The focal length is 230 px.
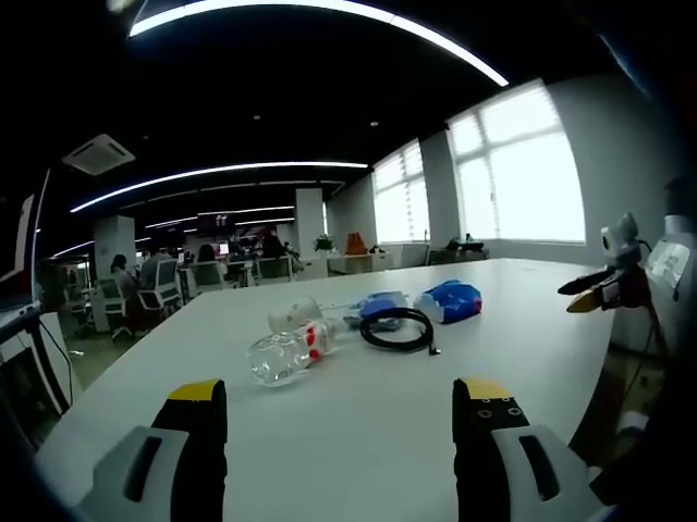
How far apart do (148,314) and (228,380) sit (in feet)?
9.017

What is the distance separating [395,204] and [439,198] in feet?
4.201

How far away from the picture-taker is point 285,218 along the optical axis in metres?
5.343

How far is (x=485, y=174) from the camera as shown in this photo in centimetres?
216.1

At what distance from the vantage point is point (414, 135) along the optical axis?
3.237m

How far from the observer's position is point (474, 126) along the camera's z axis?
2101mm

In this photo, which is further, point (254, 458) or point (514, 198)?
point (514, 198)

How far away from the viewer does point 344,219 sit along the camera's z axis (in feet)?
18.631

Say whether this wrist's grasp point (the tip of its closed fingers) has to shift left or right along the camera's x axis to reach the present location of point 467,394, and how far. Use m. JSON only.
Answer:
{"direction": "right", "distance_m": 0.056}

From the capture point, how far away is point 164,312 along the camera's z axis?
2091 mm

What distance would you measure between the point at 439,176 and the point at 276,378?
3.293m

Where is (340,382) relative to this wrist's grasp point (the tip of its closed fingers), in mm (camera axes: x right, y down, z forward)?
(-4, 85, 140)

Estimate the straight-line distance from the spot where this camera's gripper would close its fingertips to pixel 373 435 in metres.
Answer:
0.107

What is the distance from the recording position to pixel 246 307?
2.268 ft

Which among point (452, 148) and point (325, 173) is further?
point (325, 173)

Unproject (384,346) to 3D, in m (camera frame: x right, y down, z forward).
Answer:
(0.060, 0.112, 0.336)

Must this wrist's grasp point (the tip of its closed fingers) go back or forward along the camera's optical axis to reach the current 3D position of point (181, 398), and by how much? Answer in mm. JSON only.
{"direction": "back", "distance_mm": 54}

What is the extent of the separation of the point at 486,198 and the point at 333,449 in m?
2.824

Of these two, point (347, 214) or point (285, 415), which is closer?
point (285, 415)

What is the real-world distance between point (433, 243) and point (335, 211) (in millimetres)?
3221

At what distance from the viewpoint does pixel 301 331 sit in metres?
0.308

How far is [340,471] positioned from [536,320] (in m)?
0.446

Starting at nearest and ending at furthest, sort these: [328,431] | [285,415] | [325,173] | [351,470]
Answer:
[351,470] < [328,431] < [285,415] < [325,173]

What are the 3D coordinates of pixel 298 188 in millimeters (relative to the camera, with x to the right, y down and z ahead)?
(-1119, -2037, 5251)

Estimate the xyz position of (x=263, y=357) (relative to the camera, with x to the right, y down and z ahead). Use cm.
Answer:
(-9.8, 10.1, 25.1)

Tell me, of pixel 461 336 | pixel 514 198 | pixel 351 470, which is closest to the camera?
pixel 351 470

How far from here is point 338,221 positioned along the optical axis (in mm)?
5739
